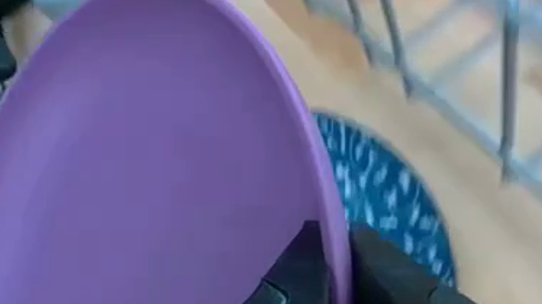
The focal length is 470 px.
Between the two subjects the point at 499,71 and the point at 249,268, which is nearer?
the point at 249,268

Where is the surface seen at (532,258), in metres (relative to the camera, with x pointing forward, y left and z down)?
(0.224, -0.130, 0.053)

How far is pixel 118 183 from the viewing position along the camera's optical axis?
0.174 metres

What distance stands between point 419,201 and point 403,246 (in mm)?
23

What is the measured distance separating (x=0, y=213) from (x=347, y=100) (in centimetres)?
20.9

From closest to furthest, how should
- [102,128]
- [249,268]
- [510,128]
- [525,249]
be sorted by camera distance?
[249,268] → [102,128] → [525,249] → [510,128]

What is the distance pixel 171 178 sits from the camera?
15.8 centimetres

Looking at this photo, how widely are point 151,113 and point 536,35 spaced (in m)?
0.249

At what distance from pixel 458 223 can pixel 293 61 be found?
173 mm

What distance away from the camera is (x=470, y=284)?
0.752 feet

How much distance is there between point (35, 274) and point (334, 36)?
0.252 meters

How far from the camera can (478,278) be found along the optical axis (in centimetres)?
22.9

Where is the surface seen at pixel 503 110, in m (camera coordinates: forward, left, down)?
(0.270, -0.138, -0.025)

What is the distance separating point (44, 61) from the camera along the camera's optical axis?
18.7 cm

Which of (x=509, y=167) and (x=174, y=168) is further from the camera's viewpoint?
(x=509, y=167)

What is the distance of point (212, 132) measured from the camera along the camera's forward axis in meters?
0.146

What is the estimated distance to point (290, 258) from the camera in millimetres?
84

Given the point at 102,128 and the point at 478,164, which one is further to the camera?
the point at 478,164

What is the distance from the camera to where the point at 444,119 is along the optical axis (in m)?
0.283

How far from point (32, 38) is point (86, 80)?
38.1 cm

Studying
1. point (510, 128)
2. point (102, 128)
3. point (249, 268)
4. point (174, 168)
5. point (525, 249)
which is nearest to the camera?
point (249, 268)

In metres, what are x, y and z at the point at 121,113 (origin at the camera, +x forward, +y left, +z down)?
(0.175, 0.054, -0.014)

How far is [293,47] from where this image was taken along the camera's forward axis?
36.2 cm
